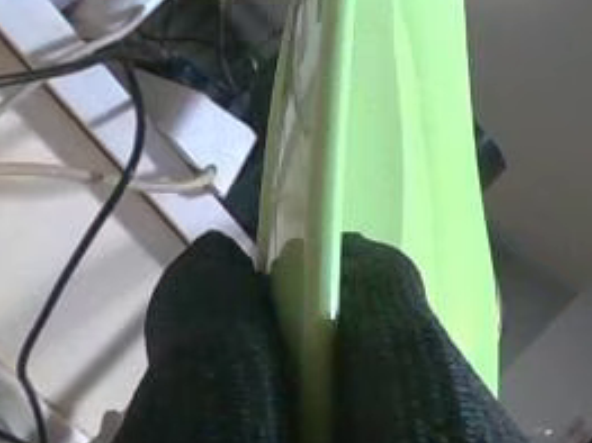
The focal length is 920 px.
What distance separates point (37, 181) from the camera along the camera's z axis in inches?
24.09

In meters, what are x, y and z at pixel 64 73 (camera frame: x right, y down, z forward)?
(-0.142, -0.091, 0.541)

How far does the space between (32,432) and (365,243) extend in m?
0.620

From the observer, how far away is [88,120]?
0.581 metres

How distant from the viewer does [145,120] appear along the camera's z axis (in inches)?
23.40

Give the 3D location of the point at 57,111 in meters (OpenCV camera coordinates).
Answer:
(-0.158, -0.073, 0.585)

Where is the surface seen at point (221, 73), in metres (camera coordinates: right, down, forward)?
(-0.054, -0.105, 0.636)

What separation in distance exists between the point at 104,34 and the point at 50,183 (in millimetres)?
113

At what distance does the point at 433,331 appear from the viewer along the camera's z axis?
7.5cm

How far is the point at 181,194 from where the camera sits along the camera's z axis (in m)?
0.638

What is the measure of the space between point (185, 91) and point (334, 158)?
533 millimetres

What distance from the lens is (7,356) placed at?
645 millimetres

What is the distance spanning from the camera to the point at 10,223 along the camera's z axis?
612 mm

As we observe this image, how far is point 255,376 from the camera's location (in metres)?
0.068

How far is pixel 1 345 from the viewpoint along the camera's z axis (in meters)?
0.640
